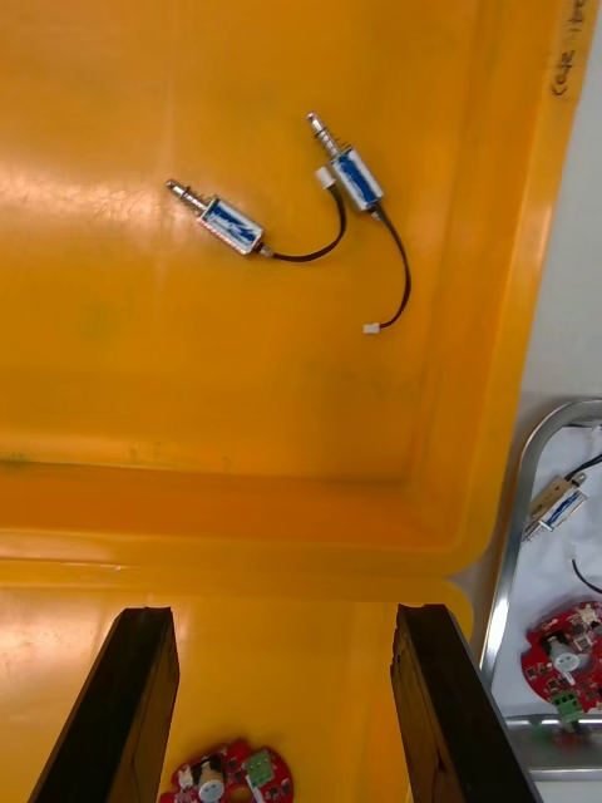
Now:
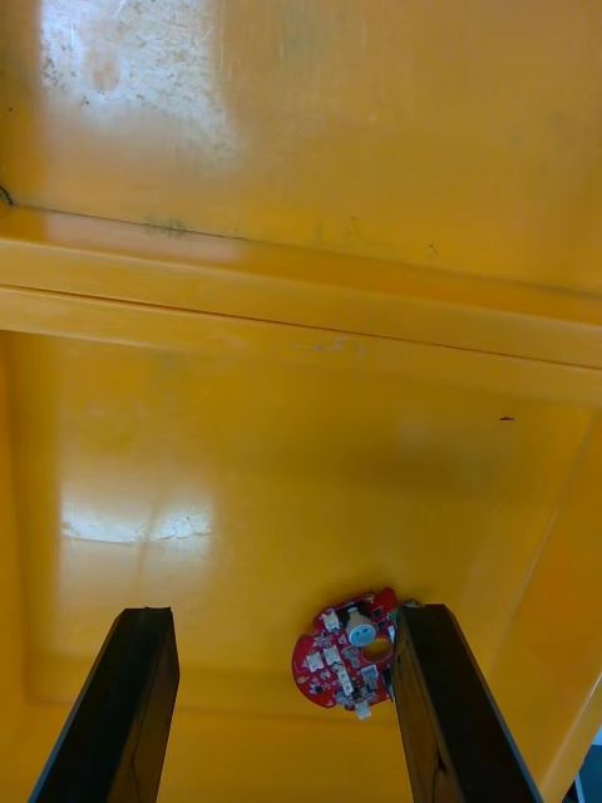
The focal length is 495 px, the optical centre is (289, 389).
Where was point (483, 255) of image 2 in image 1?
[269, 461]
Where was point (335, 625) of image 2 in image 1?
[188, 782]
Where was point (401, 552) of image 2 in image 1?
[247, 704]
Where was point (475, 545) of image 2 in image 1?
[313, 692]
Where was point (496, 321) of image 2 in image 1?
[236, 546]
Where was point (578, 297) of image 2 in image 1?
[350, 488]
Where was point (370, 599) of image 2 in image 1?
[223, 751]
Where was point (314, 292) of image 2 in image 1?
[92, 537]
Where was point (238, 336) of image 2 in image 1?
[38, 572]
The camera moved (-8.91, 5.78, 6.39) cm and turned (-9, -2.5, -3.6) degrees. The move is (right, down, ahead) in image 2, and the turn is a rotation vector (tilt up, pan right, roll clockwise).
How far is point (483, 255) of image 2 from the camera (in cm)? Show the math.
Match in image 1: (269, 461)
Lens distortion: small
Without the rotation = (269, 461) rotated by (9, 2.5, 3.6) degrees = (289, 382)
Disparity in x = 289 - 483 = -194 px
Pixels from centre = 289 - 289 = 0 px
Depth = (focal length * move right - pixels from centre * move ahead) / disparity = (495 * (-8.91) - 0 * 6.39) / (-194) = (-4410.45 - 0) / (-194) = -4410.45 / (-194) = 22.7 cm
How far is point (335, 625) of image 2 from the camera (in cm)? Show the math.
Match in image 1: (188, 782)
Lens distortion: too large to triangulate
Depth: about 28.0 cm
